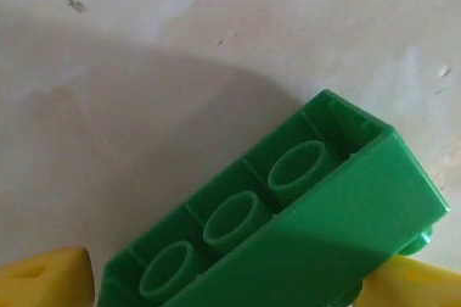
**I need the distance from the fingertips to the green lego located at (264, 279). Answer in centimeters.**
1.9

